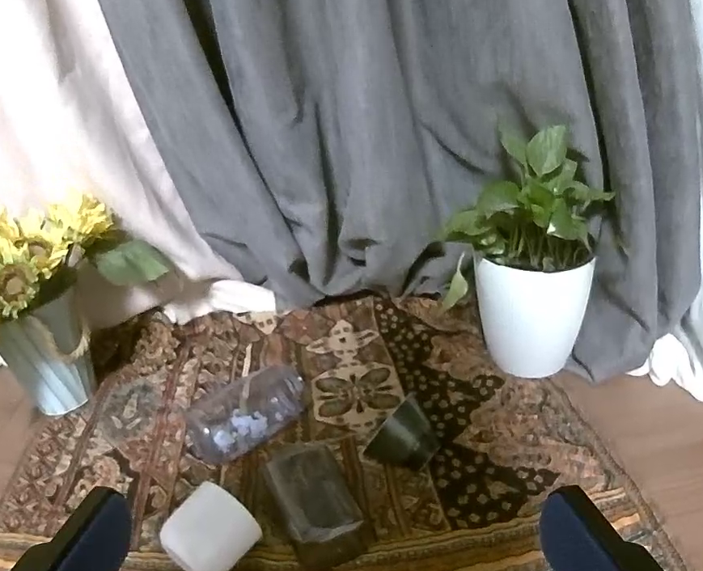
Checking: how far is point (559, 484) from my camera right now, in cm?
About 41.0 centimetres.
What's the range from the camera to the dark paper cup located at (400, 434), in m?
About 0.433 metres.
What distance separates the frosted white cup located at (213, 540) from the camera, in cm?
About 33.8 centimetres.
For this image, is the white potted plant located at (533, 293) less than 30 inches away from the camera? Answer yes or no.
Yes.
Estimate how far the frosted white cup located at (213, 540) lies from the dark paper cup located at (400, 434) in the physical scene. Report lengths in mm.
About 190 millimetres.
